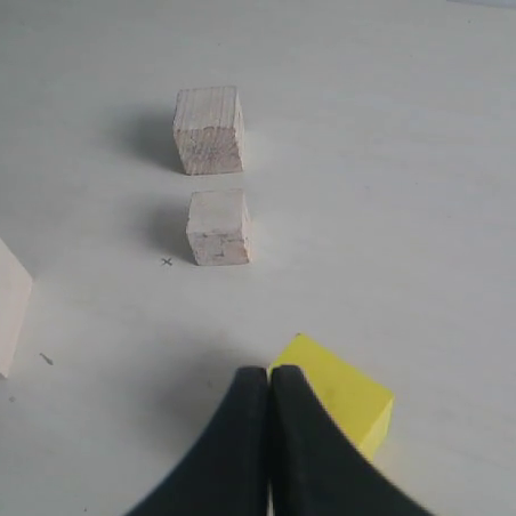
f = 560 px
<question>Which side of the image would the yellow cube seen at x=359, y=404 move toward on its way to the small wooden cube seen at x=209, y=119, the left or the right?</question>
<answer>left</answer>
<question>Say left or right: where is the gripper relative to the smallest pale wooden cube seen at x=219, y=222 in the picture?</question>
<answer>right</answer>
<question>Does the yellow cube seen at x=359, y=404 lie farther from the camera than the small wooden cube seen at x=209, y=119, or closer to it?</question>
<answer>closer</answer>
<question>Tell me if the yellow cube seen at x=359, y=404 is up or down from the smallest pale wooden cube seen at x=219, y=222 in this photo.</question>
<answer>down</answer>
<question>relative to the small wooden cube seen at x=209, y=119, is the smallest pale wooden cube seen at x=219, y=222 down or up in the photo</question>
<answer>down</answer>
